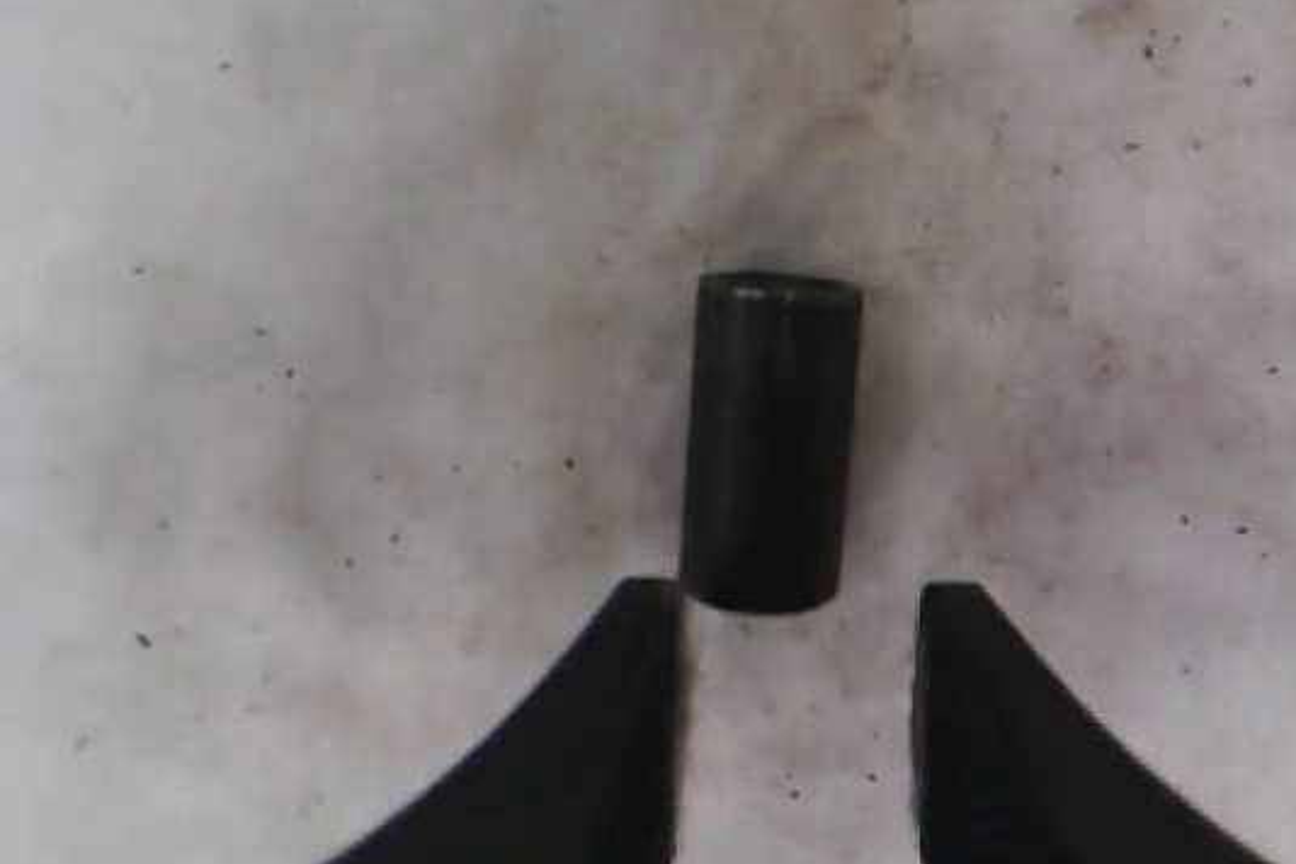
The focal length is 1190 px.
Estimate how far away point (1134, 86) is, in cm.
13.5
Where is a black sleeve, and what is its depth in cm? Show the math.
Position in the image: (772, 438)
Edge pixels: (759, 615), (781, 273)
Apparent size = sqrt((781 - 759)^2 + (615 - 273)^2) = 343 px
Actual size ≈ 3.6 cm
Depth = focal length * actual size / apparent size = 1190 * 3.6 / 343 = 12.5 cm
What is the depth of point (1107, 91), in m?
0.14
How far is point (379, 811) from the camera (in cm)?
13.9
